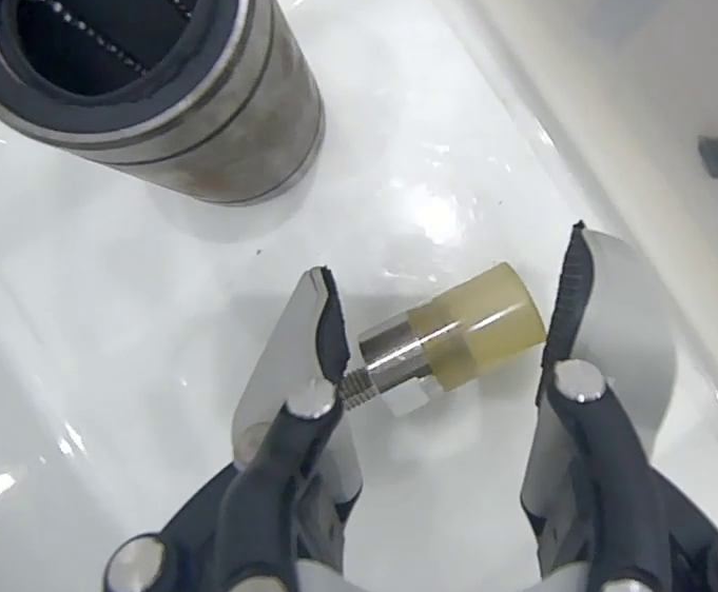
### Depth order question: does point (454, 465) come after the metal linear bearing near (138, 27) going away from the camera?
Yes.

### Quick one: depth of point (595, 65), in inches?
That's 5 inches.

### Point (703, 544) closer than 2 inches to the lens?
No.

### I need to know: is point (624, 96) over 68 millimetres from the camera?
Yes.

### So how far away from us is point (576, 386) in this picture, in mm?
82 millimetres from the camera.

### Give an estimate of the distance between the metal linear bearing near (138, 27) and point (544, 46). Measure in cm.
Roughly 11 centimetres.

